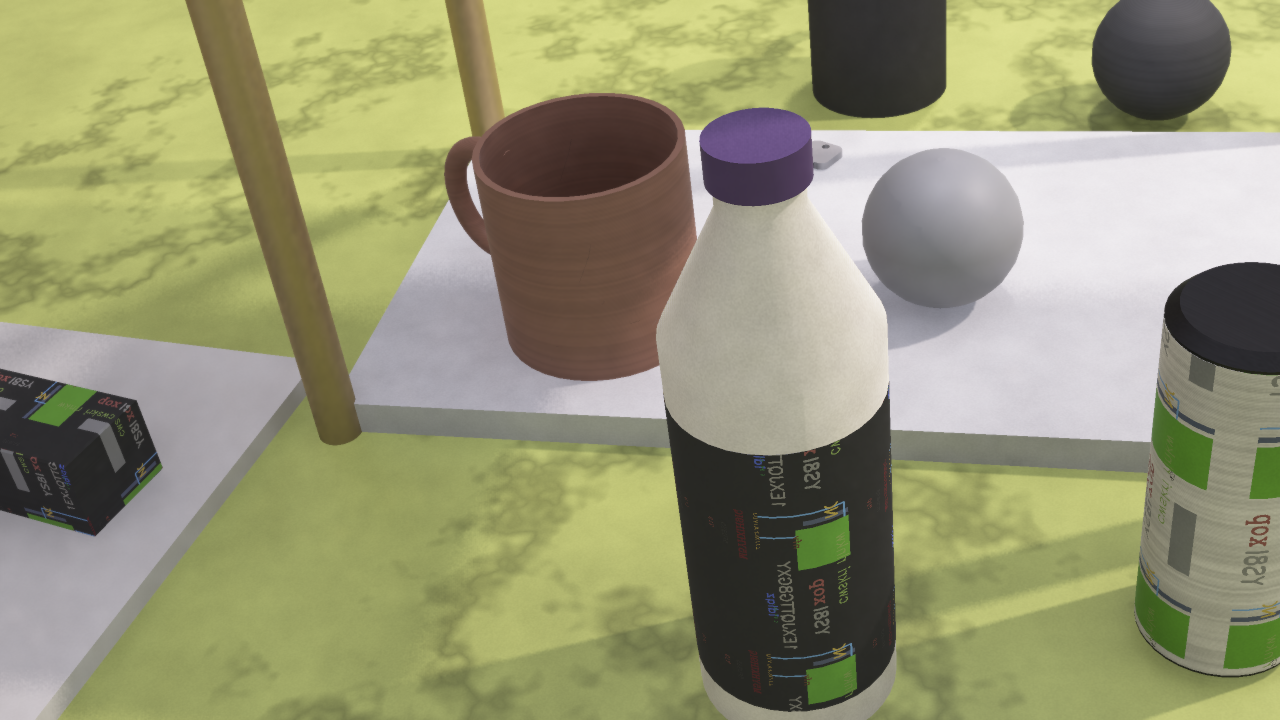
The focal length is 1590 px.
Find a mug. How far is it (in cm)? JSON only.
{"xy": [585, 248], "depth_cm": 62.6}
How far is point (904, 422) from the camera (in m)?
0.62
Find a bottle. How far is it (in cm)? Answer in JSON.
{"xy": [780, 439], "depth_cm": 44.5}
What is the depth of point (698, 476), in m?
0.47
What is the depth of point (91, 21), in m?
1.07
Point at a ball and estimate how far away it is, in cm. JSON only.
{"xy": [942, 228], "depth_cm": 63.4}
